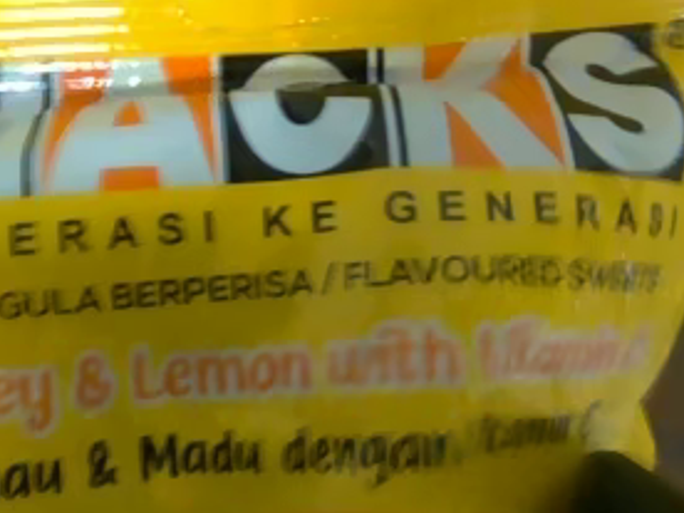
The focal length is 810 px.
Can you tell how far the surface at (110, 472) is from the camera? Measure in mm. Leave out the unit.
78

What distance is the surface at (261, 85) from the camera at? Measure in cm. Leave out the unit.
9.1

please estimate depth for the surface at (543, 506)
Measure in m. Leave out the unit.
0.087

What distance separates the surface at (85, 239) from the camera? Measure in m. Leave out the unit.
0.081

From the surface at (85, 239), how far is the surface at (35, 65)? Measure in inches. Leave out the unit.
0.9

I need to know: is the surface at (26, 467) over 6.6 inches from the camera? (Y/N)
N

